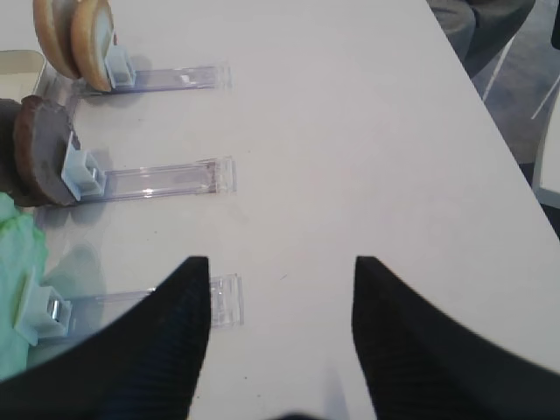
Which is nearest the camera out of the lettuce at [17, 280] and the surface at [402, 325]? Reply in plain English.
For the lettuce at [17, 280] versus the surface at [402, 325], closer to the camera is the surface at [402, 325].

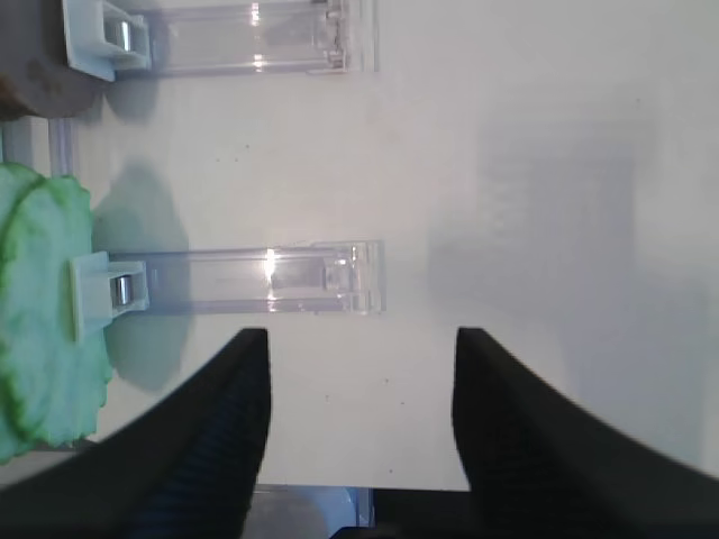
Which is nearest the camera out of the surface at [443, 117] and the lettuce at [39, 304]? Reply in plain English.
For the surface at [443, 117] versus the lettuce at [39, 304], closer to the camera is the lettuce at [39, 304].

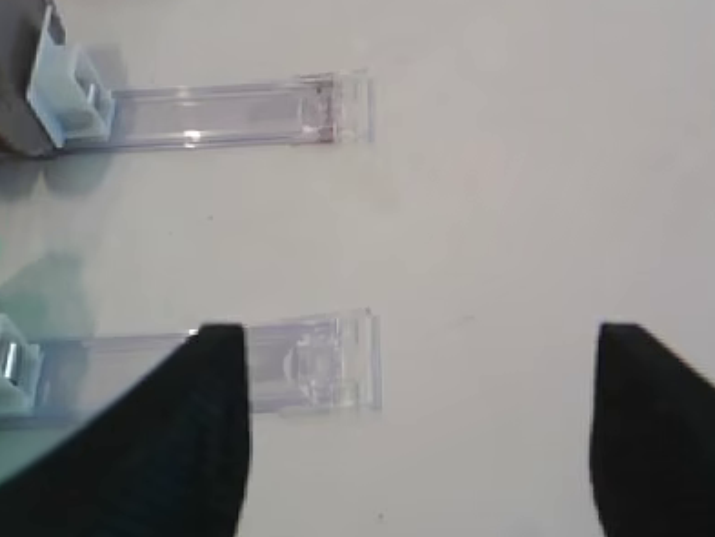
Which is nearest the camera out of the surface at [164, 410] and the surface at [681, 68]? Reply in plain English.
For the surface at [164, 410] versus the surface at [681, 68], closer to the camera is the surface at [164, 410].

